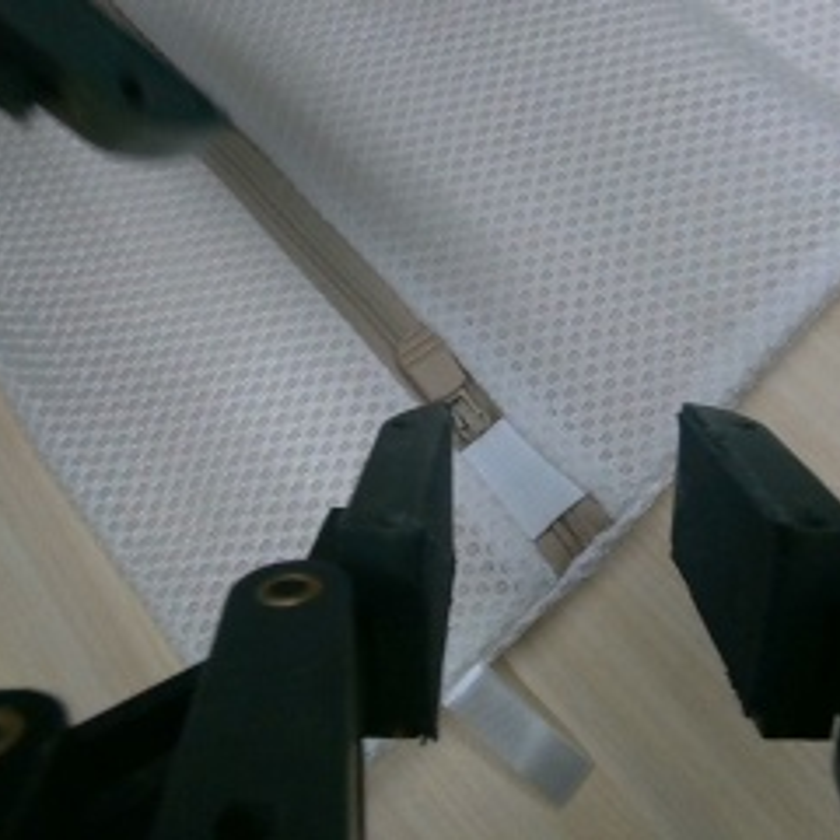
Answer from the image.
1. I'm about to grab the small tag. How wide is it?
0.012 meters
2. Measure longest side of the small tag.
close to 0.030 meters
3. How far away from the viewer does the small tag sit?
Looks like 0.151 meters.
